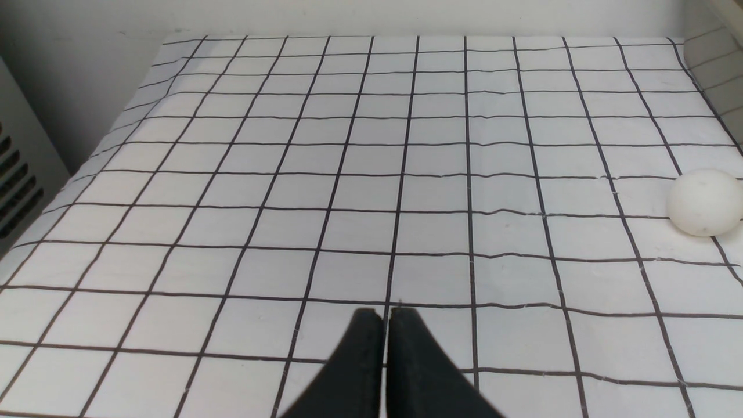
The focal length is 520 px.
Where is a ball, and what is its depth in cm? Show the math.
Position in the image: (704, 202)
Opposite edges: (704, 169), (704, 237)
Apparent size = 237 - 169 = 68 px
True size ≈ 4.1 cm
Distance = focal length · true size / apparent size = 520 · 4.1 / 68 = 31.4 cm
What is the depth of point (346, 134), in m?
0.400
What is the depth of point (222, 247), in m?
0.316
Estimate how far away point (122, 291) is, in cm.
29.5
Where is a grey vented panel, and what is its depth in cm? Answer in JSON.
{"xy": [17, 175], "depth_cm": 60.7}
